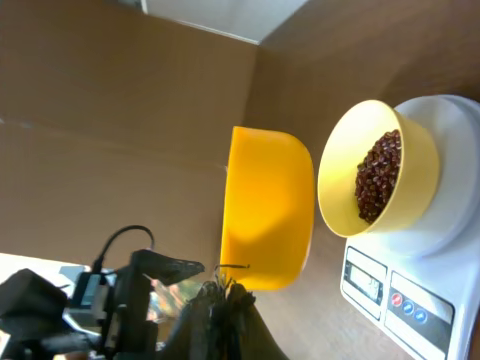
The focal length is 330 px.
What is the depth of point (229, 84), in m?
1.05
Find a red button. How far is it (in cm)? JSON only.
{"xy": [397, 299], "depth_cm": 29.3}
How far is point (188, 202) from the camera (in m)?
1.08
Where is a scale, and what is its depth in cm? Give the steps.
Pixel: (415, 273)
Opposite edges: (395, 341), (463, 98)
Size in the image = √((463 - 395)² + (341 - 98)²) = 252 px
Physical size ≈ 21.6 cm
Depth = focal length × physical size / size in the image = 330 × 21.6 / 252 = 28.3 cm
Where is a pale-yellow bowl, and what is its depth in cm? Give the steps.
Pixel: (371, 119)
Opposite edges: (346, 236), (405, 117)
Size in the image = √((405 - 346)² + (236 - 117)²) = 133 px
Physical size ≈ 11.0 cm
Depth = focal length × physical size / size in the image = 330 × 11.0 / 133 = 27.3 cm
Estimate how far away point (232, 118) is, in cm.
107.1
